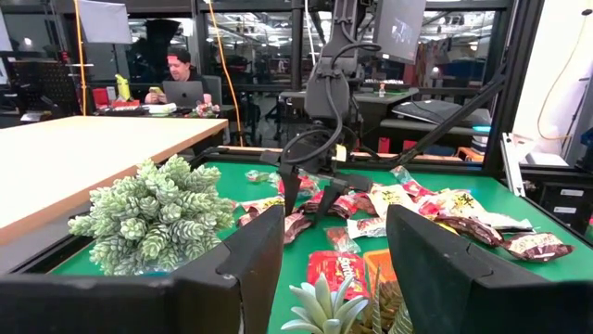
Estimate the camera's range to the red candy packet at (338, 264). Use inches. 15.0
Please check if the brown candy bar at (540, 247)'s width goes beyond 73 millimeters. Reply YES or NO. NO.
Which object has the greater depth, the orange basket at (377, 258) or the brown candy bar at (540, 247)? brown candy bar
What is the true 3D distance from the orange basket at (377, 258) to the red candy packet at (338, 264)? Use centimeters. 7.8
